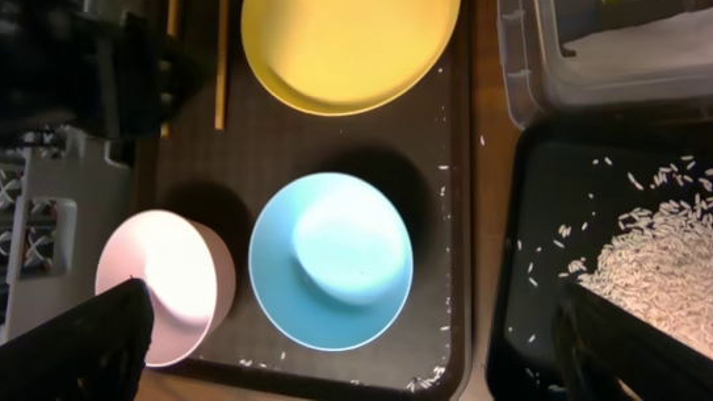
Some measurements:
<question>Would you mind estimating how wide the light blue bowl at (330, 255) is, in cm? Format: JSON</question>
<answer>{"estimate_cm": 12.3}</answer>
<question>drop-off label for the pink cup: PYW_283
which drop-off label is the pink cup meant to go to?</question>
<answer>PYW_283</answer>
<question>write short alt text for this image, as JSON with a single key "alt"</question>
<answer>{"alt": "Overhead view of yellow, blue and pink dishes on a dark tray, next to a black tray with a pile of white grains"}</answer>
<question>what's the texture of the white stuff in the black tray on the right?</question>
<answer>grainy, like loose rice</answer>
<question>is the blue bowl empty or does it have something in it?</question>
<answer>empty</answer>
